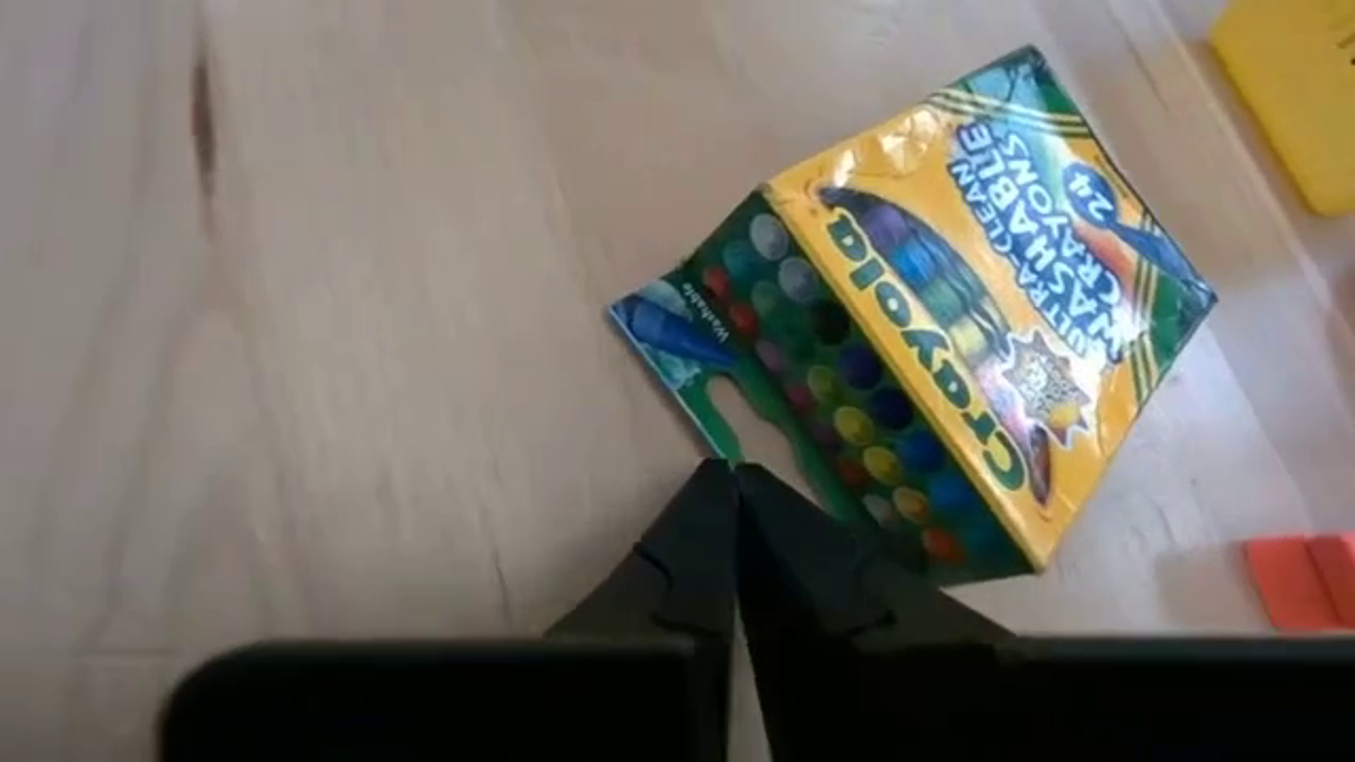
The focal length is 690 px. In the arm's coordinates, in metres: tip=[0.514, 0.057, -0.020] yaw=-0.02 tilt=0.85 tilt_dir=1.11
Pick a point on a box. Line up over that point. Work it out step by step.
Box: at (943, 299)
Spot straight below the gripper: (740, 493)
Offset right in the image ≈ 0.014 m
Offset up in the image ≈ 0.022 m
Image right, in the arm's axes = (cos(yaw), sin(yaw)) = (cos(-0.02), sin(-0.02)) = (1.000, -0.020)
Image up, in the arm's axes = (-sin(yaw), cos(yaw)) = (0.020, 1.000)
Move = offset right × image right + offset up × image up = 0.014 × (1.000, -0.020) + 0.022 × (0.020, 1.000) = (0.014, 0.022) m
New position = tip + move = (0.514, 0.057) + (0.014, 0.022) = (0.528, 0.079) m
Distance to move = √(0.014² + 0.022²) = 0.026 m
Lined up before the move (within 0.02 m)? 0.026 ≥ 0.02, so no
